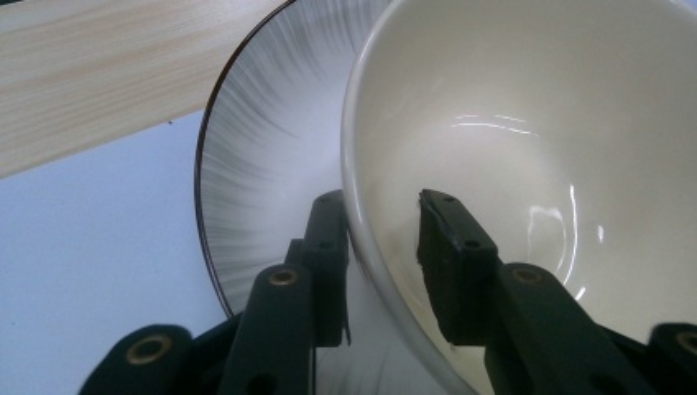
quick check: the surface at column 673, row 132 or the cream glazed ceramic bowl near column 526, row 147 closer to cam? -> the surface at column 673, row 132
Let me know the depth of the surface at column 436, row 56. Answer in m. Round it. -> That's 0.11 m.
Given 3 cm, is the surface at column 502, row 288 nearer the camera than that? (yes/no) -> no
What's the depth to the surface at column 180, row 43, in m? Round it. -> 0.18 m, roughly.
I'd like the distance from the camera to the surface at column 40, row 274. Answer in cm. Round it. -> The camera is 12 cm from the surface at column 40, row 274.
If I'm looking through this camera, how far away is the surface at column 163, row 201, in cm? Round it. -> Close to 13 cm.
